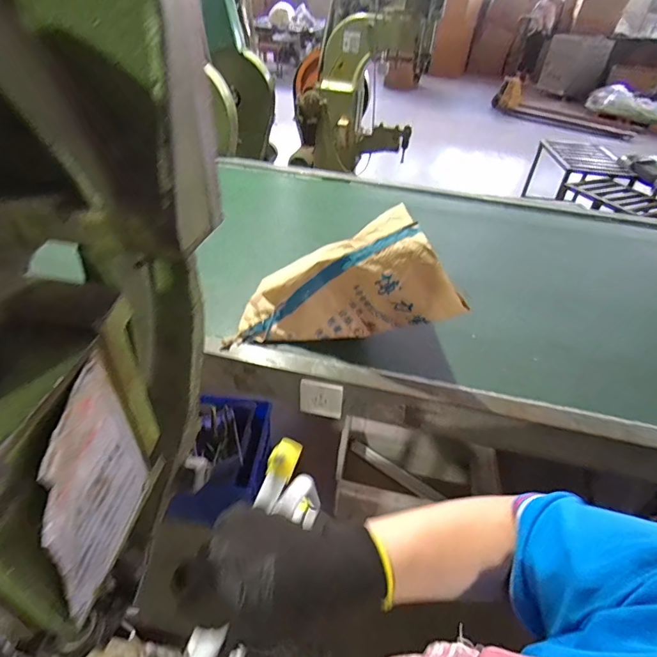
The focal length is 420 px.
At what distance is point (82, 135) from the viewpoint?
0.200m

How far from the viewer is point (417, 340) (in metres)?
1.010

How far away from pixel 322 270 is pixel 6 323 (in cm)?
73.4

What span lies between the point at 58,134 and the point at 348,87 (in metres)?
2.372

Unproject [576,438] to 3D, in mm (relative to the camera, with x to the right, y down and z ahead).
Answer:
(462, 205, 792)

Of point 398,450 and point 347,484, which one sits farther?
point 398,450

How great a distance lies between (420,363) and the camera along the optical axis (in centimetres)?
102.3

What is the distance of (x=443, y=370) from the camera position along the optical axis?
101.1 cm

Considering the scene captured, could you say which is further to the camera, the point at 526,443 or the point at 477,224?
the point at 477,224

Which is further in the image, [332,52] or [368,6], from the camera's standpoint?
[332,52]

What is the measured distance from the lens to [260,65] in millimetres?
2231

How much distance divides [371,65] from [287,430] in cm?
202.3

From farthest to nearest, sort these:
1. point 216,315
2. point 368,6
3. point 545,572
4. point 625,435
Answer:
point 368,6 > point 216,315 > point 625,435 > point 545,572

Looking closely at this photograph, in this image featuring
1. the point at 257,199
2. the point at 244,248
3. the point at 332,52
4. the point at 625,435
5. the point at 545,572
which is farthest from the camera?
the point at 332,52

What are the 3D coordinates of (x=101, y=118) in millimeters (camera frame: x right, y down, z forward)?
(-110, -102, 205)

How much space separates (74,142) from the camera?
0.643 ft

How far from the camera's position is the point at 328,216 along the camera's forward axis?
1.453 meters

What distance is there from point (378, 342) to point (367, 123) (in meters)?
1.931

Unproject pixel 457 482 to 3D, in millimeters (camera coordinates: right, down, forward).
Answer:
(522, 621, 1712)

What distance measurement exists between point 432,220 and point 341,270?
3.197 feet

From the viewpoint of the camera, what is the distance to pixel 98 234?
0.215 m

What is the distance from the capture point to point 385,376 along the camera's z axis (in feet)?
2.832

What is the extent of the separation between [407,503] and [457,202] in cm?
109.5
